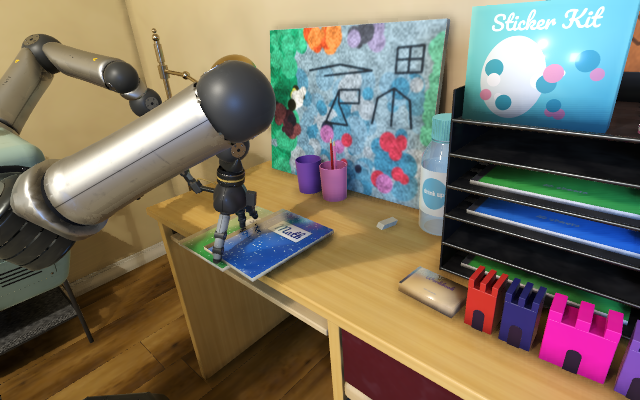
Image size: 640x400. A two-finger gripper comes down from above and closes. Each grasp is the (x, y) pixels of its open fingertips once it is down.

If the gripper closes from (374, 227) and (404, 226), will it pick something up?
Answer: No

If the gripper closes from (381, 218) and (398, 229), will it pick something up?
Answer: Yes

